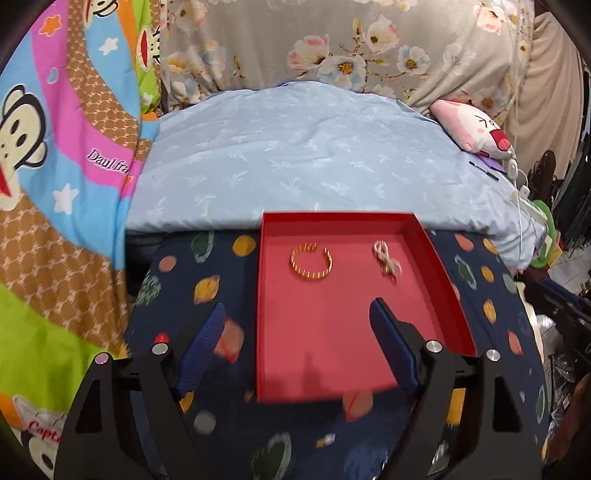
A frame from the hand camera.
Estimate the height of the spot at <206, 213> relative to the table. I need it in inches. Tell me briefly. It's 1.6in up.
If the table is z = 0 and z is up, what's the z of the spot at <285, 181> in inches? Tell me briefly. Its height is 1.5in.
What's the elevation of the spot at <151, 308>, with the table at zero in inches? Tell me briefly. Its height is 0.0in.
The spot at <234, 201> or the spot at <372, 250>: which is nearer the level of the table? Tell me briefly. The spot at <372, 250> is lower.
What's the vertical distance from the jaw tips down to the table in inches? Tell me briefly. I'd estimate 5.4in.
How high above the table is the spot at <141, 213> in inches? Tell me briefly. Its height is 1.7in.
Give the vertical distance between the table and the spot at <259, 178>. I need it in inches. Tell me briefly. It's 1.6in up.
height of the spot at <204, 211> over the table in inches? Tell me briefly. Its height is 1.6in.
